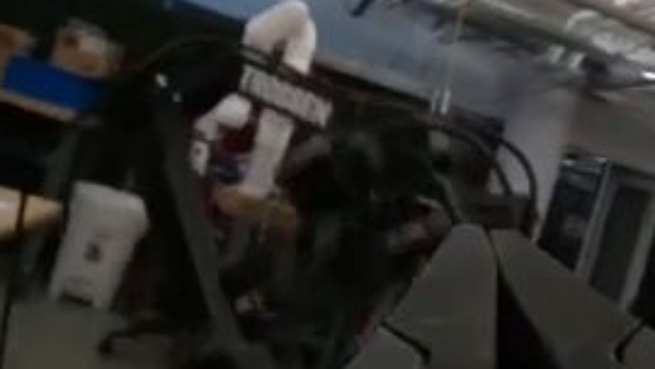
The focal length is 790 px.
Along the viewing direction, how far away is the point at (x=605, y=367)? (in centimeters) 6.5 cm or so.
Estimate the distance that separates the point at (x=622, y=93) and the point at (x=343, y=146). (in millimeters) Estimated: 5444 mm.
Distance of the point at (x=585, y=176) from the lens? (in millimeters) Around 5459 mm.
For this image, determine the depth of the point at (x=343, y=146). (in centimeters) 53.2 cm or so.
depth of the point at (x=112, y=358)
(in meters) The point at (x=112, y=358) sits about 4.225 m away.
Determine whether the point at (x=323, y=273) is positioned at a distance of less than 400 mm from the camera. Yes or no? No.
